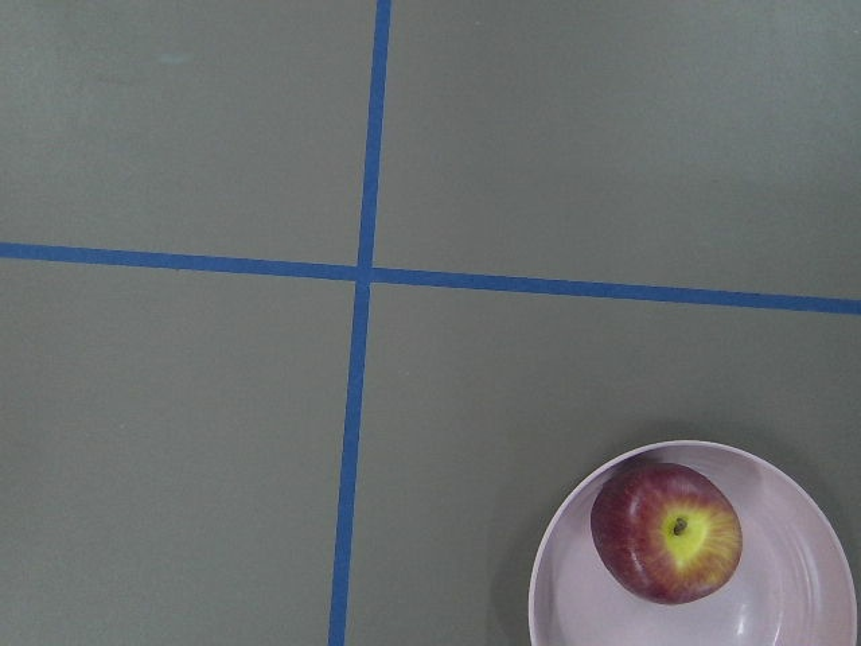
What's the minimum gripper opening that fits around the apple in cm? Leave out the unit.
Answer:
8
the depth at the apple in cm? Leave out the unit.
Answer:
34
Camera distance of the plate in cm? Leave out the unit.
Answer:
40
